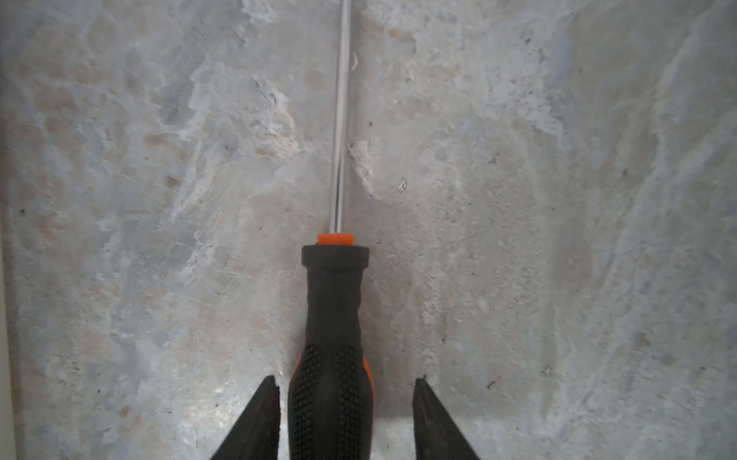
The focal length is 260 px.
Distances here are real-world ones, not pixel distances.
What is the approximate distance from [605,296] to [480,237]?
0.057 m

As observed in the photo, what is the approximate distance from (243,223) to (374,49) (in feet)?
0.283

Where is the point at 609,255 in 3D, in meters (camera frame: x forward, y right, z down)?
(0.106, 0.103, 0.005)

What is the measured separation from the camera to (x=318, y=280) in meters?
0.091

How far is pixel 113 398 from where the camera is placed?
11.1 cm

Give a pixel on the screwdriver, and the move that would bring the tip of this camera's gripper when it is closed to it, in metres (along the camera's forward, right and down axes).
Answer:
(333, 318), offset (-0.004, -0.008, -0.025)

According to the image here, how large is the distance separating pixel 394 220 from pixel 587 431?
0.116 meters

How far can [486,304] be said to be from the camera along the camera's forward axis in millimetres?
108

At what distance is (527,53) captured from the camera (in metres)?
0.105

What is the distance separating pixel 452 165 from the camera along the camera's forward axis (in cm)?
10.7

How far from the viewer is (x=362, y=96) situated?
0.106 m

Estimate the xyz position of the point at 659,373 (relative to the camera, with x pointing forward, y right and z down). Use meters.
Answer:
(0.107, 0.125, 0.051)

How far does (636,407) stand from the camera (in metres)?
0.108

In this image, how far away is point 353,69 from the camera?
0.106 m

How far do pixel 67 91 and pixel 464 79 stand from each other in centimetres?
16.4
